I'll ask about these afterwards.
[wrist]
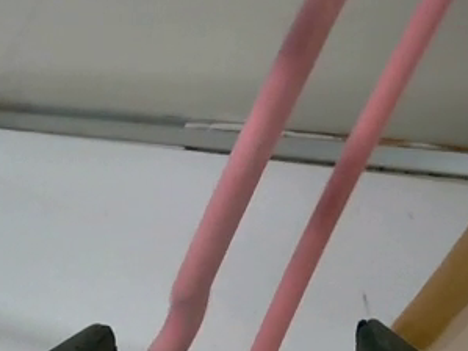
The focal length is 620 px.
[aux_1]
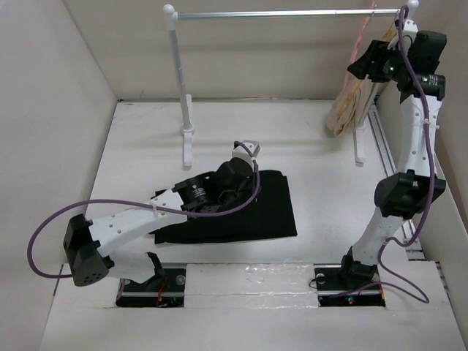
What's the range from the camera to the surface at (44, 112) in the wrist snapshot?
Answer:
Along the camera's viewing axis, the surface at (44, 112) in the wrist snapshot is 74.5 cm out.
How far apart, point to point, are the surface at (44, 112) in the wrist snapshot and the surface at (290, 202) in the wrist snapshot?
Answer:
Measured in 3D, the distance from the surface at (44, 112) in the wrist snapshot to the surface at (290, 202) in the wrist snapshot is 33.5 cm.
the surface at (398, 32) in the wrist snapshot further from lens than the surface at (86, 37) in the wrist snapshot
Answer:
no
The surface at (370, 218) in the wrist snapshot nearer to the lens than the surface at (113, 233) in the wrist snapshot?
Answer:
yes
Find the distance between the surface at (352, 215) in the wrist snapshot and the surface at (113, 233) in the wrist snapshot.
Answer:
distance from the surface at (352, 215) in the wrist snapshot to the surface at (113, 233) in the wrist snapshot is roughly 24.3 cm
